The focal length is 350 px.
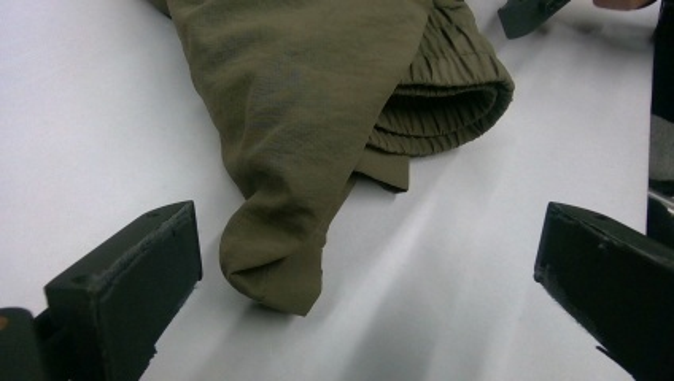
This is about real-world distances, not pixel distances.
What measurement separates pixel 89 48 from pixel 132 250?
0.181 metres

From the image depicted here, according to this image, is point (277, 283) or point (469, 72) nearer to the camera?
point (277, 283)

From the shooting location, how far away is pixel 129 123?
0.161 metres

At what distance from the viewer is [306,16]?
11.4 centimetres

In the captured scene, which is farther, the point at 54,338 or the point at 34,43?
the point at 34,43

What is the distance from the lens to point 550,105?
22.4cm

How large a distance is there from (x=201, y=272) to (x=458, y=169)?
0.134m

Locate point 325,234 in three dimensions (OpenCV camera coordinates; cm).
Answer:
(-0.5, 1.6, 13.0)

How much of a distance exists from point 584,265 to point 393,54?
0.250 ft

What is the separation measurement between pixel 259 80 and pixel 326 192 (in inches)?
1.64

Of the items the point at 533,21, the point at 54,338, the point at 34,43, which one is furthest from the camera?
the point at 533,21

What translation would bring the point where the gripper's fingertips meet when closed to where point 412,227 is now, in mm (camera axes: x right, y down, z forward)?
(24, 9, 39)

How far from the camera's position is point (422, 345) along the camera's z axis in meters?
0.125

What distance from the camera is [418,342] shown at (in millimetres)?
125

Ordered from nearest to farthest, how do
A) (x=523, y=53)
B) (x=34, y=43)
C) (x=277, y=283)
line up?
(x=277, y=283)
(x=34, y=43)
(x=523, y=53)

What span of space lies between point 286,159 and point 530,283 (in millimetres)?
117

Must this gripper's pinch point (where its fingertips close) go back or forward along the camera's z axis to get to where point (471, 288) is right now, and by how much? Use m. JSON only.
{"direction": "forward", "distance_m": 0.027}

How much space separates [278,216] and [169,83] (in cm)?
12.0

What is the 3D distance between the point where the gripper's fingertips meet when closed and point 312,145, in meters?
0.029

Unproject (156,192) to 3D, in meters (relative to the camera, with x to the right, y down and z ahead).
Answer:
(-0.075, 0.001, 0.143)

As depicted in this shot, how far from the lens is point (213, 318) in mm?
118

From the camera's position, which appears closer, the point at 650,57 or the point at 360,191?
the point at 360,191

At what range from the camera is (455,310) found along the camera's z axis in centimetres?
13.4

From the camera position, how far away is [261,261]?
0.104m

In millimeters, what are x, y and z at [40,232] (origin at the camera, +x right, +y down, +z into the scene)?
(-109, 15, 126)

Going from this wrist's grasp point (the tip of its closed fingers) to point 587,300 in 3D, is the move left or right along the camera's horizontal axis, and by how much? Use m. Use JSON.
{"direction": "right", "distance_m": 0.046}

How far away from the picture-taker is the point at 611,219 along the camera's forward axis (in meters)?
0.077
